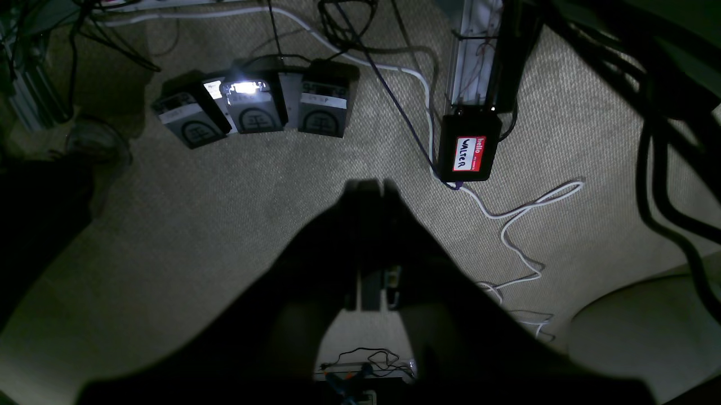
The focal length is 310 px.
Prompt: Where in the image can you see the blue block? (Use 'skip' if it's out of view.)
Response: skip

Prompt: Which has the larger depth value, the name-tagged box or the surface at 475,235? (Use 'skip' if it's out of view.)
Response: The surface at 475,235.

